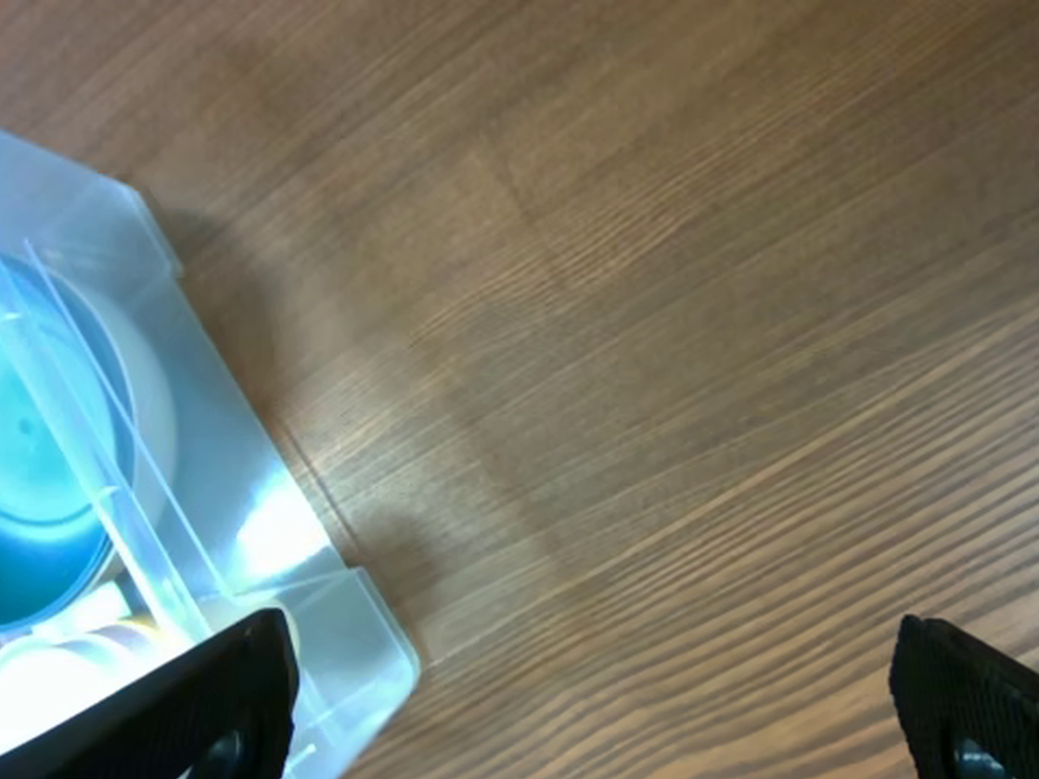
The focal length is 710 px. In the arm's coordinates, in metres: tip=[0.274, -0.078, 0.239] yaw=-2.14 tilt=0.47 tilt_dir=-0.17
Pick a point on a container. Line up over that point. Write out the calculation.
Container: pixel (42, 228)
Going straight down, the gripper lands at: (713, 461)
Offset right in the image ≈ -0.302 m
Offset up in the image ≈ 0.108 m
Image right, in the arm's axes = (cos(yaw), sin(yaw)) = (cos(-2.14), sin(-2.14)) = (-0.539, -0.842)
Image up, in the arm's axes = (-sin(yaw), cos(yaw)) = (0.842, -0.539)
Move = offset right * image right + offset up * image up = -0.302 * (-0.539, -0.842) + 0.108 * (0.842, -0.539) = (0.254, 0.196) m
New position = tip + move = (0.274, -0.078) + (0.254, 0.196) = (0.528, 0.118) m
Distance to move = sqrt(0.254^2 + 0.196^2) = 0.321 m
Lined up before moving (within 0.02 m)? 0.321 >= 0.02, so no
